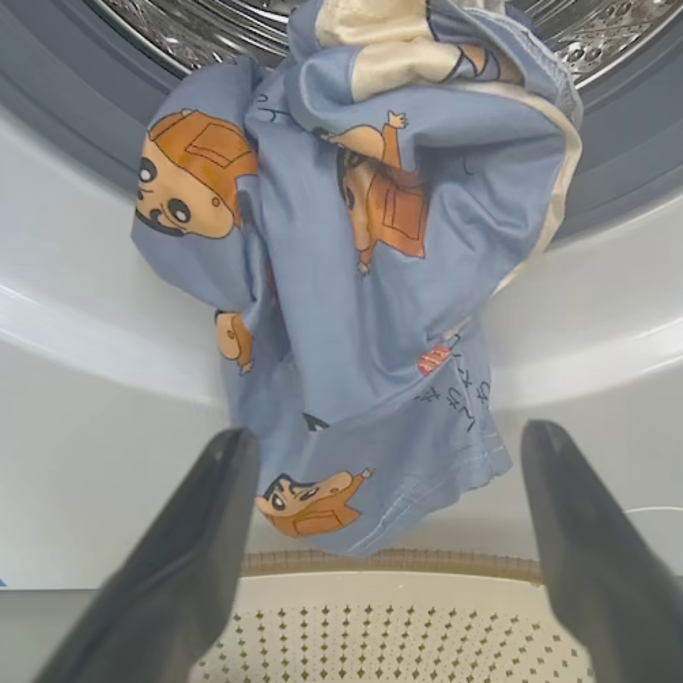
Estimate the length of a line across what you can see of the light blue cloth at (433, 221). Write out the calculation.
True size ≈ 13.6 cm
Edge pixels: (216, 323), (577, 155)
Size in pixels = √((577 − 216)² + (323 − 155)²) = 398 px
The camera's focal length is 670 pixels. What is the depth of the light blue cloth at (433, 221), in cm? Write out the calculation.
Distance = focal length × true size ÷ size in pixels = 670 × 13.6 ÷ 398 = 22.9 cm
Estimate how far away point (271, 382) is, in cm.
23.9
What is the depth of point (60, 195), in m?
0.230
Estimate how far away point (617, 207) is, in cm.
24.9
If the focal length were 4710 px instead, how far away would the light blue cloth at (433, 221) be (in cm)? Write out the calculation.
Distance = focal length × true size ÷ size in pixels = 4710 × 13.6 ÷ 398 = 160.9 cm
